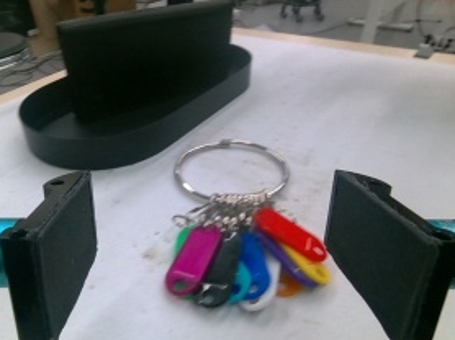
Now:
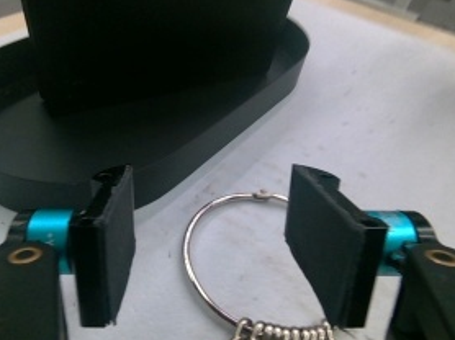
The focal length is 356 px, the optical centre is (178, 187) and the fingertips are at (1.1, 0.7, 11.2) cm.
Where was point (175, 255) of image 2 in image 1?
[170, 177]
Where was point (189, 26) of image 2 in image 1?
[163, 55]
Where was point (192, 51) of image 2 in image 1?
[168, 71]
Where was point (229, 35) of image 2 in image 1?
[191, 57]
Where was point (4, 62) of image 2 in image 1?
[52, 92]
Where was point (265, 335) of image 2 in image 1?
[227, 199]
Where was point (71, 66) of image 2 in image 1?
[94, 86]
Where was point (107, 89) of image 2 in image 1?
[117, 101]
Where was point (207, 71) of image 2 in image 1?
[181, 84]
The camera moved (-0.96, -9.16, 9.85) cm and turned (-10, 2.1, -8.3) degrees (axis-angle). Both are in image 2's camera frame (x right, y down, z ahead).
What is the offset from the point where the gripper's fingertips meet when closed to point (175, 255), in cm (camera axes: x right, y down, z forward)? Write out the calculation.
Match in image 1: (170, 177)
Lens distortion: small
Corrected for the turn = (170, 177) rotated by (10, -2.1, 8.3) degrees = (163, 112)
Disparity in y = 112 − 255 = -143 px
Pixels from centre = 112 − 187 = -75 px
Depth = (focal length × move down − pixels from centre × move ahead) ÷ disparity = (356 × (-9.16) − (-75) × 9.85) ÷ (-143) = (-3260.96 − (-738.75)) ÷ (-143) = -2522.21 ÷ (-143) = 17.6 cm
Right of the camera = (x − centre x) × depth ÷ focal length = (175 − 178) × 17.6 ÷ 356 = -0.1 cm
Down from the camera = (y − centre y) × depth ÷ focal length = (255 − 187) × 17.6 ÷ 356 = 3.4 cm
Offset = (right, down, depth) − fingertips = (-0.1, 3.4, 17.6) − (1.1, 0.7, 11.2) = (-1.2, 2.7, 6.4) cm
If I closed now, would that point be between the fingertips? no
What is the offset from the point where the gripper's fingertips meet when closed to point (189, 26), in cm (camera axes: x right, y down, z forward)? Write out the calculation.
Match in image 1: (163, 55)
Lens distortion: small
Corrected for the turn = (163, 55) rotated by (10, -2.1, 8.3) degrees = (174, -23)
Disparity in y = -23 − 26 = -49 px
Pixels from centre = -23 − 187 = -210 px
Depth = (focal length × move down − pixels from centre × move ahead) ÷ disparity = (356 × (-9.16) − (-210) × 9.85) ÷ (-49) = (-3260.96 − (-2068.5)) ÷ (-49) = -1192.46 ÷ (-49) = 24.3 cm
Right of the camera = (x − centre x) × depth ÷ focal length = (189 − 178) × 24.3 ÷ 356 = 0.8 cm
Down from the camera = (y − centre y) × depth ÷ focal length = (26 − 187) × 24.3 ÷ 356 = -11.0 cm
Offset = (right, down, depth) − fingertips = (0.8, -11.0, 24.3) − (1.1, 0.7, 11.2) = (-0.3, -11.7, 13.1) cm
If I closed now, would that point be between the fingertips? no
